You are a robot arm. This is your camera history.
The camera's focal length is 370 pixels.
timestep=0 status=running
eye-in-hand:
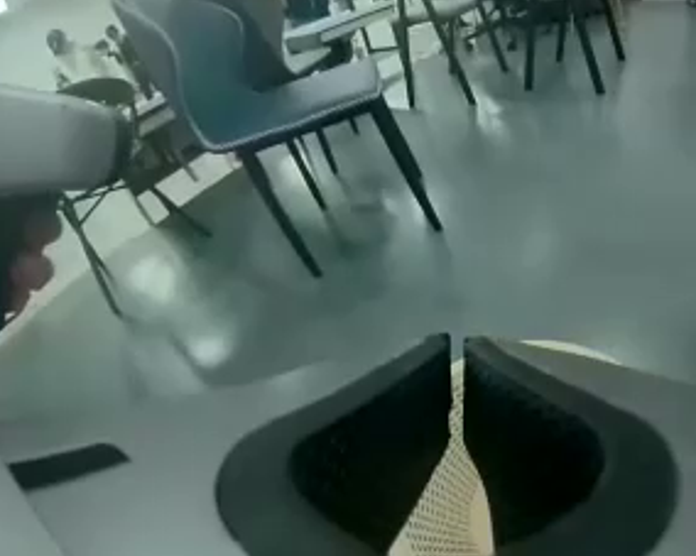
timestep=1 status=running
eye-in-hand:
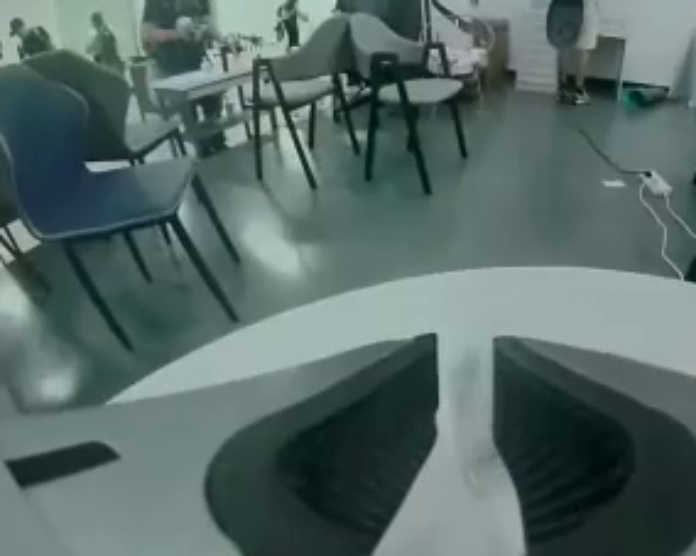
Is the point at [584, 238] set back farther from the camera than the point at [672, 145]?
No
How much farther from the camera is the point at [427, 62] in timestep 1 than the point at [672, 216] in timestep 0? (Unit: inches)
40.3
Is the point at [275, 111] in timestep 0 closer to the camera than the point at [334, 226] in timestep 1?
Yes
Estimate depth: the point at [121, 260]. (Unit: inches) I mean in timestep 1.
62.4
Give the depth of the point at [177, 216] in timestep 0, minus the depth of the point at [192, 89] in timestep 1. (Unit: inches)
-13.2
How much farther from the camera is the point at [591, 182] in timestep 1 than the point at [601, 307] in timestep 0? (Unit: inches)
35.0
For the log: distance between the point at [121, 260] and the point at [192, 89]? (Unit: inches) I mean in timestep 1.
45.9
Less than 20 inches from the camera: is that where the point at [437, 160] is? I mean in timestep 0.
No
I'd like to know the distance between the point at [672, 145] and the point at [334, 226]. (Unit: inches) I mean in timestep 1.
87.3
